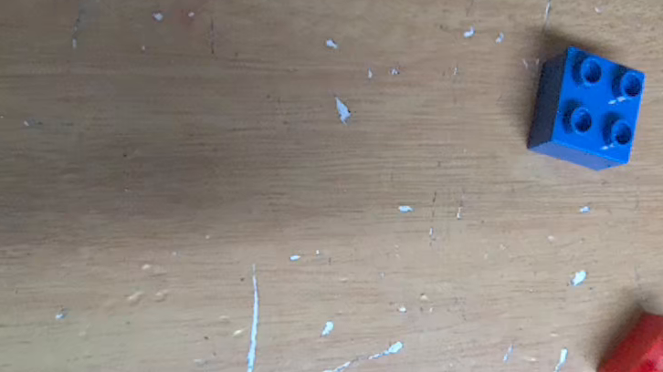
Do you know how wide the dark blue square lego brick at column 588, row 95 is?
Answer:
roughly 37 millimetres
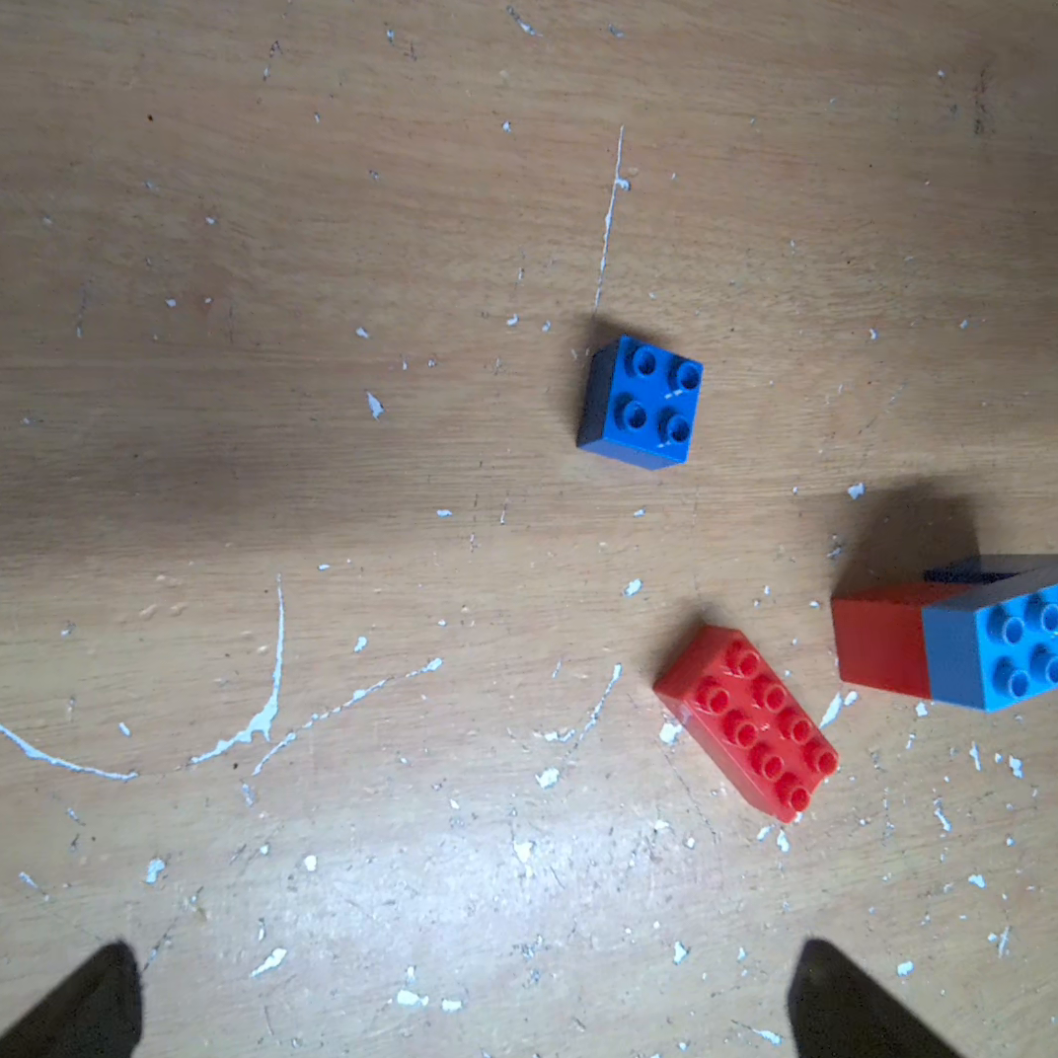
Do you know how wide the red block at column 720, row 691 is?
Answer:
roughly 36 millimetres
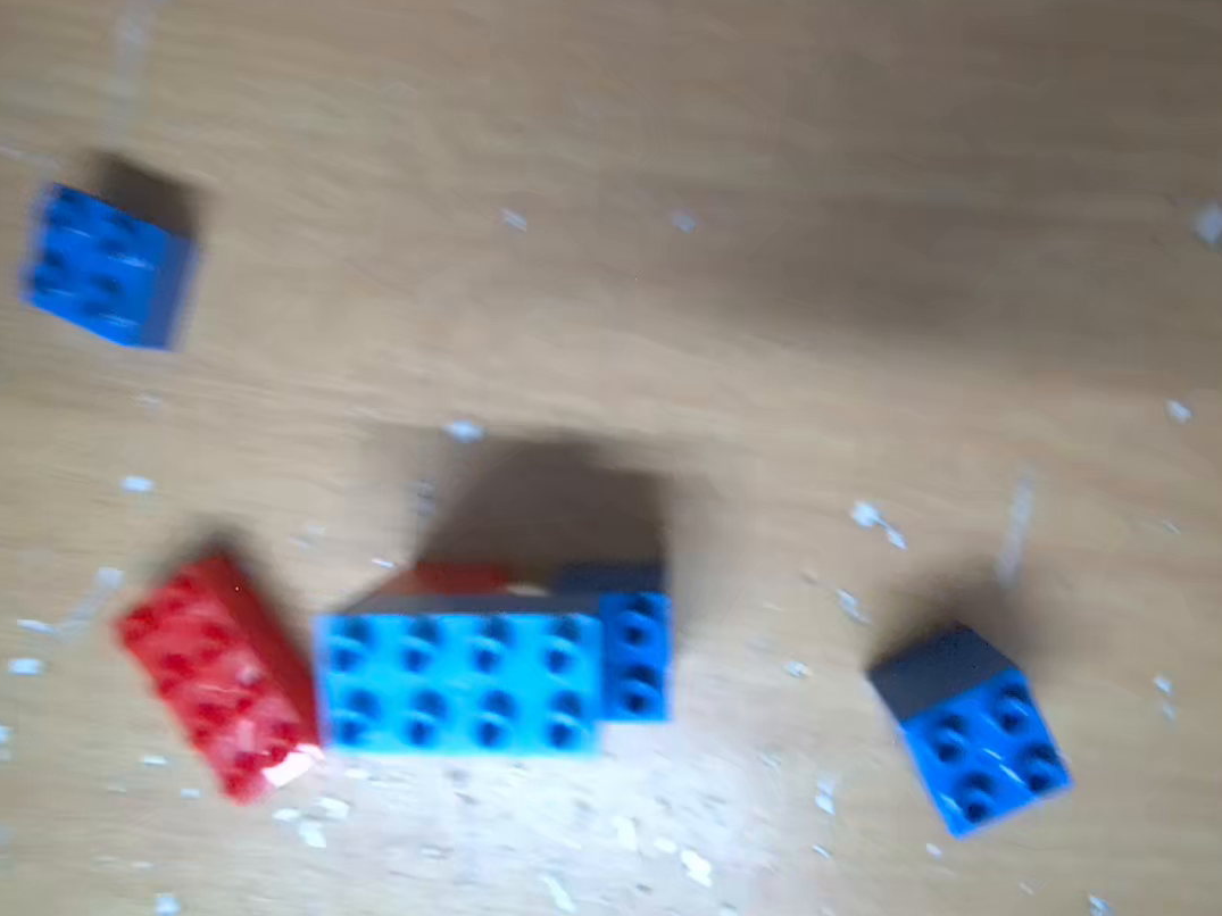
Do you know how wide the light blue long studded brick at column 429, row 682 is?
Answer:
roughly 30 millimetres
